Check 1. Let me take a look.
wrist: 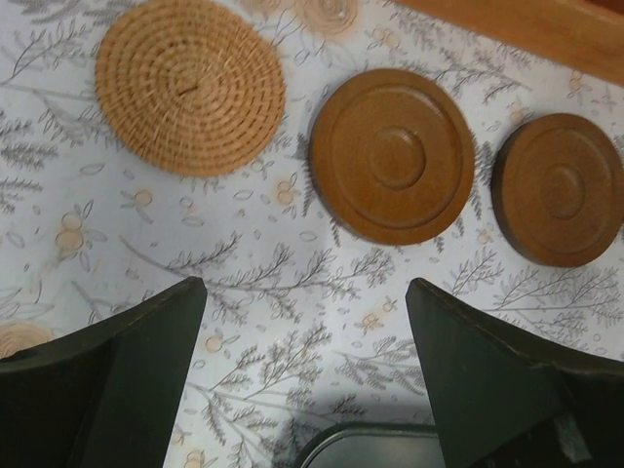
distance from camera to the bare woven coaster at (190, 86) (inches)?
8.1 inches
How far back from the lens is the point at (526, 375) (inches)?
2.7 inches
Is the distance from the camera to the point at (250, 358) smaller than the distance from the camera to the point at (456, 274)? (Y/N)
Y
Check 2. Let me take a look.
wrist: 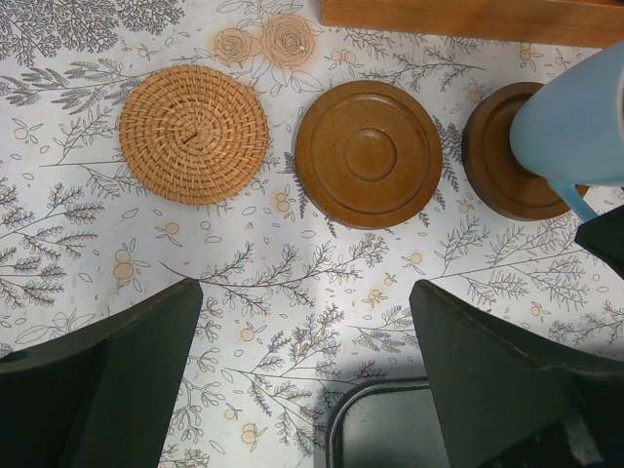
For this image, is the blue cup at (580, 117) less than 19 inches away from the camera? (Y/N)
Y
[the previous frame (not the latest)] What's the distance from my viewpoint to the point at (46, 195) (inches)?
7.6 inches
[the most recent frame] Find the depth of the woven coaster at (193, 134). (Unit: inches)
10.2 inches
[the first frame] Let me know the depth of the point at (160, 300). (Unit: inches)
4.5 inches
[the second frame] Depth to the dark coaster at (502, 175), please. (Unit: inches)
11.4 inches
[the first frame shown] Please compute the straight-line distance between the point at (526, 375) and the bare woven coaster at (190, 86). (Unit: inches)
8.0 inches
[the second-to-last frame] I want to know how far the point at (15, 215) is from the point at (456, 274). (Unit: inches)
10.1 inches
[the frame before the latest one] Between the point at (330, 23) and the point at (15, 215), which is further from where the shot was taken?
the point at (330, 23)
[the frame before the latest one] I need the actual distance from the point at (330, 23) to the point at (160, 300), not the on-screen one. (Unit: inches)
7.8 inches
